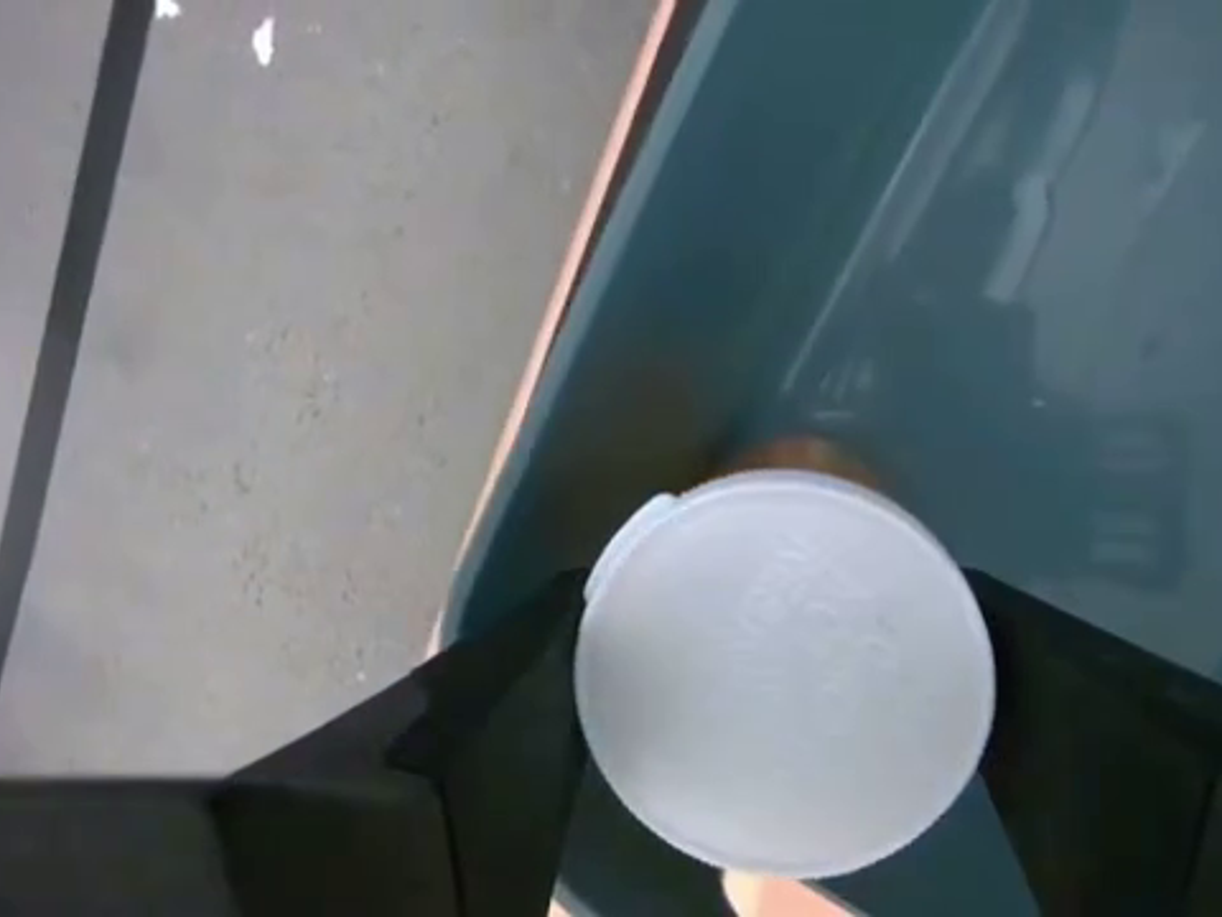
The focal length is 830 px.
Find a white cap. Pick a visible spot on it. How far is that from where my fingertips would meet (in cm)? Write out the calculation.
Where the fingertips would meet: pixel (776, 610), depth ≈ 11.0 cm
White cap: pixel (785, 653), depth ≈ 8.5 cm
Forward = object depth − fingertip depth = 8.5 − 11.0 = -2.5 cm
Right of the fingertips ≈ -0.1 cm
Down from the fingertips ≈ 0.0 cm
Straight-line distance = √(forward² + right² + down²) = √((-2.5)² + (-0.1)² + 0.0²) = 2.5 cm
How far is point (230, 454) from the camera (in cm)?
119.9
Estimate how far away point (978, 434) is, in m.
0.157
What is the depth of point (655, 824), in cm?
8.9
